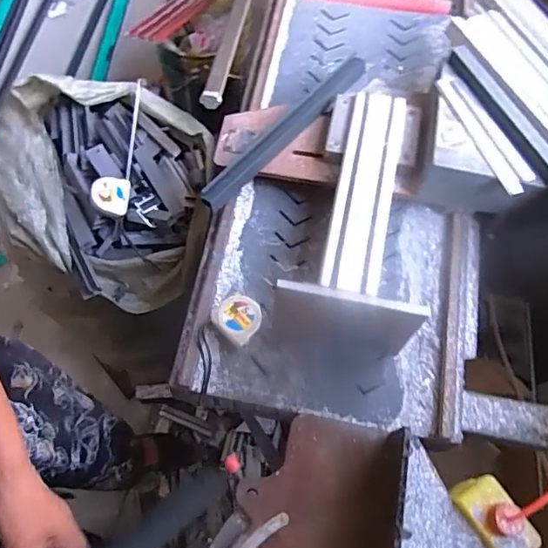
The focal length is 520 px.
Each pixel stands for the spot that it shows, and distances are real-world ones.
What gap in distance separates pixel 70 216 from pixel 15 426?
0.592m

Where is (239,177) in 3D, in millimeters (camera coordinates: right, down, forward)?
(-56, -146, 815)

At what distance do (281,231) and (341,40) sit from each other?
45.5 centimetres

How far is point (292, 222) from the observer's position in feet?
2.835

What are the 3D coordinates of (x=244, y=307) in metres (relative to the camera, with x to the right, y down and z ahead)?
(-0.045, 0.050, 0.759)

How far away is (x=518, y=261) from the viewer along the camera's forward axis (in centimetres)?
96.0

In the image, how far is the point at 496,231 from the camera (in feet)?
2.925

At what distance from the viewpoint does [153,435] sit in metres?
1.324

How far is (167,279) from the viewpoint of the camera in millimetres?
990

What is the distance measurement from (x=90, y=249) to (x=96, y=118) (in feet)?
0.942

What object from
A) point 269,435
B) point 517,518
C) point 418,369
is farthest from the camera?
point 269,435

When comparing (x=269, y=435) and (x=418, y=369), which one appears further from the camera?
(x=269, y=435)

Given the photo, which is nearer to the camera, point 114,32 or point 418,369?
point 418,369

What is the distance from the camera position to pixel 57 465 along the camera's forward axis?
0.605 meters

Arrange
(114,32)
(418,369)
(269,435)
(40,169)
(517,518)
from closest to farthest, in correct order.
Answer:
(517,518)
(418,369)
(40,169)
(269,435)
(114,32)

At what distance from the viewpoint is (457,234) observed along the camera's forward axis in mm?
856

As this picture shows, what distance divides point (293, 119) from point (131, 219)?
0.334 metres

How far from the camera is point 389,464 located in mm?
663

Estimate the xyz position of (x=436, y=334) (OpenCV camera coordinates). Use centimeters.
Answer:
(23.8, 9.2, 78.5)

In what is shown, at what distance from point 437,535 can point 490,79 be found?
67.2cm

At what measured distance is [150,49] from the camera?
1841 millimetres

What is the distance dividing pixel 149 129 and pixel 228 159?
0.801ft

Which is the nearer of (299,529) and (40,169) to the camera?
(299,529)
